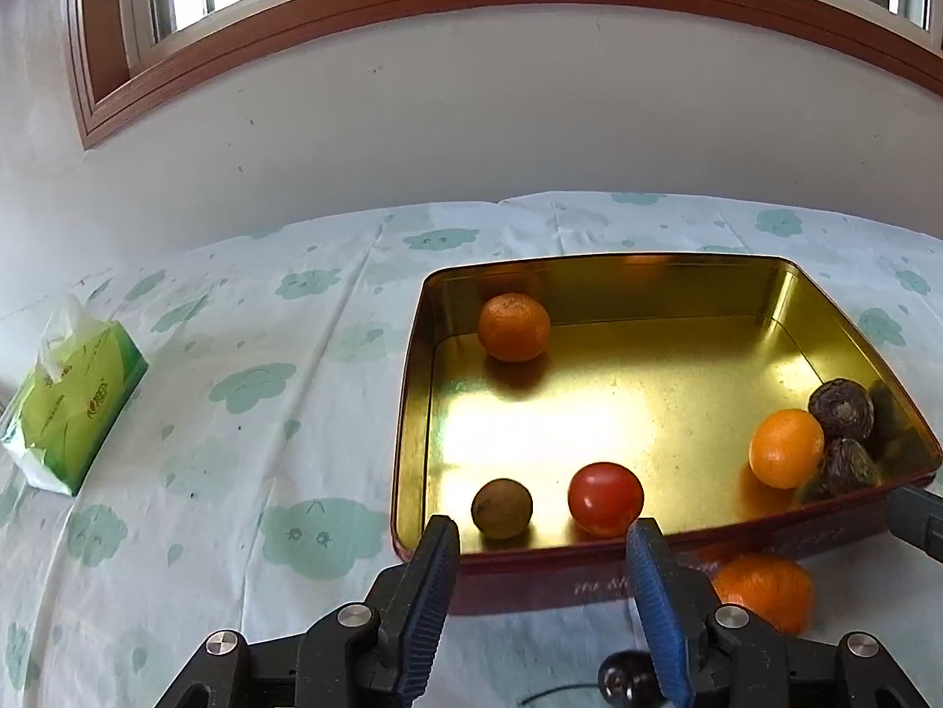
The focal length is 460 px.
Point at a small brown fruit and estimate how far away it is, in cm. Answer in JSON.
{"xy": [502, 507], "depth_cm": 18.2}
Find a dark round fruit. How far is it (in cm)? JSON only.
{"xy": [627, 682], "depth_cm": 12.9}
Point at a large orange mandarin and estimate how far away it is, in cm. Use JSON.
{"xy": [789, 443], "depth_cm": 18.5}
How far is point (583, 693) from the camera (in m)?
0.145
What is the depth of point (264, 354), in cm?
28.4
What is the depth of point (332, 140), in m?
0.484
